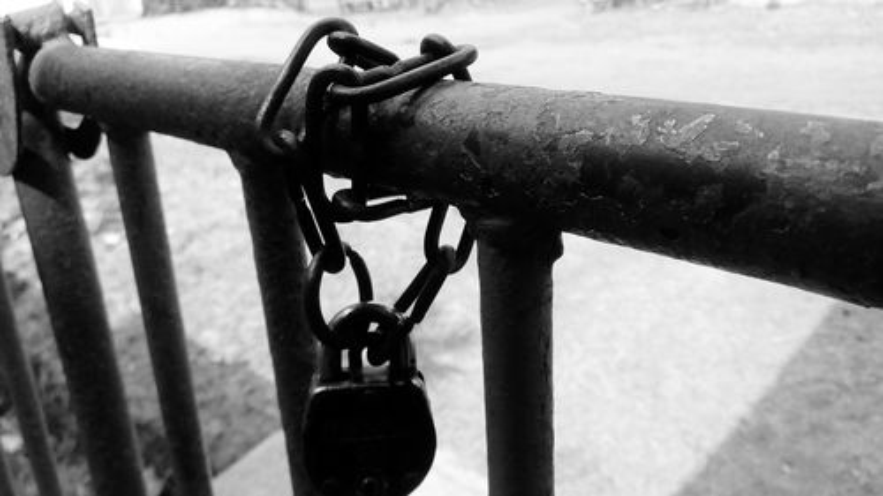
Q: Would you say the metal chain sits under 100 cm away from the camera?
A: yep
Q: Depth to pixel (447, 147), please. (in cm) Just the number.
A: 53.4
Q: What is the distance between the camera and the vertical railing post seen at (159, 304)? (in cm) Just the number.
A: 80.4
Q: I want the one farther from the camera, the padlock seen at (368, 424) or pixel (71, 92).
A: pixel (71, 92)
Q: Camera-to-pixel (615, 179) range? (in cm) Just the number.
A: 49.3
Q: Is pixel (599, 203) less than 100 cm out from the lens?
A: yep
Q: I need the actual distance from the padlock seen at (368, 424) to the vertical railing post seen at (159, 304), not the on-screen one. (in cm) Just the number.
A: 26.2
